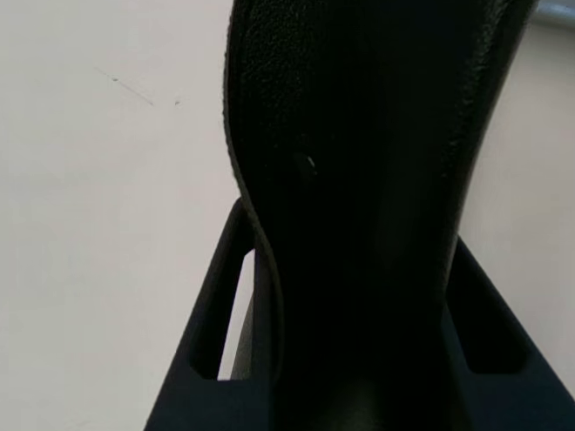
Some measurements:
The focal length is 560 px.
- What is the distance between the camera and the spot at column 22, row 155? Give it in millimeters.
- 223 millimeters.
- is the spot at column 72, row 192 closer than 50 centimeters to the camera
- yes
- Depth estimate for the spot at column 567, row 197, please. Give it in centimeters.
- 21.2 centimeters.
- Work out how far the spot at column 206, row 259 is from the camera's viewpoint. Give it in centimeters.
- 21.3 centimeters or so.
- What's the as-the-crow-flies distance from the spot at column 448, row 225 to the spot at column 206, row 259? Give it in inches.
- Close to 5.8 inches.
